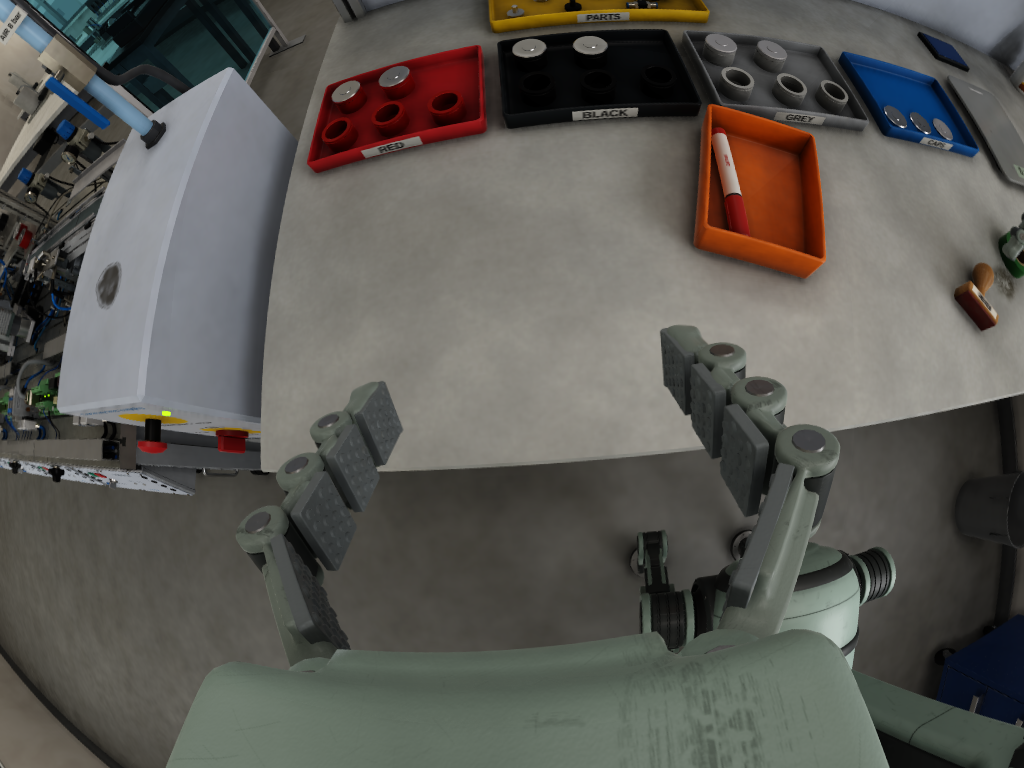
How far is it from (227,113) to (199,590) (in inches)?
64.35

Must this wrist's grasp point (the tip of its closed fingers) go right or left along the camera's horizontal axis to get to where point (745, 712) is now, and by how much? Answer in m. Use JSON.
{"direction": "right", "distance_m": 0.017}

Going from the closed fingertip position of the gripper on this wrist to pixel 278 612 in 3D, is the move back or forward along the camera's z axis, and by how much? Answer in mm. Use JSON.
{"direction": "back", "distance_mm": 76}

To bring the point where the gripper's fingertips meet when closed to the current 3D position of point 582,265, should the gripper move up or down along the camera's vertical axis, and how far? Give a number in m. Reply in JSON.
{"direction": "up", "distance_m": 0.108}

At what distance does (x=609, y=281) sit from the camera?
0.37m

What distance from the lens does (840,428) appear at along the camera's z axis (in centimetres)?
31.4

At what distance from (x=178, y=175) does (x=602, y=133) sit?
464mm

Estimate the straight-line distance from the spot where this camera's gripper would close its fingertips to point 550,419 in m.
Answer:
0.21

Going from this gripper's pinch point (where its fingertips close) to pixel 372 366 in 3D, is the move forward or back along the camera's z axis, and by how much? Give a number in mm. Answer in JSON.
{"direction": "forward", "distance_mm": 240}

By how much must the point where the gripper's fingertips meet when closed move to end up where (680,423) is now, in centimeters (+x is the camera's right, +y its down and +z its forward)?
(13.4, 3.0, 18.9)

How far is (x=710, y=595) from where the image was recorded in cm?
52.6

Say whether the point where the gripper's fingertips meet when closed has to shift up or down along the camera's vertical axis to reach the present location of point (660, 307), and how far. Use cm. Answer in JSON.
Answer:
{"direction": "up", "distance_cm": 6.9}

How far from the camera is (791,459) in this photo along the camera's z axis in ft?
0.24

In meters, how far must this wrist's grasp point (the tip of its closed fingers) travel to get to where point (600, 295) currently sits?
0.24

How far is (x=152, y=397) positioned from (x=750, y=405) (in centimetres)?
44.7

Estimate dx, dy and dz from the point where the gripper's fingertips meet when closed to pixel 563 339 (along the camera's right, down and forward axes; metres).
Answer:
(0.039, -0.040, 0.216)

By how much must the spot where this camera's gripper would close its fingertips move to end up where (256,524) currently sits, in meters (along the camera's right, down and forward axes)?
(-0.067, 0.032, -0.059)

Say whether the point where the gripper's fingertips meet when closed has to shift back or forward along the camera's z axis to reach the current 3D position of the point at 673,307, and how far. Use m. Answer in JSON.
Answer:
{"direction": "forward", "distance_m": 0.206}

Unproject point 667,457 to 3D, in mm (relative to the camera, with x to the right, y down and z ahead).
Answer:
(409, 193, 1089)

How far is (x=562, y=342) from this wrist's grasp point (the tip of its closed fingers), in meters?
0.22
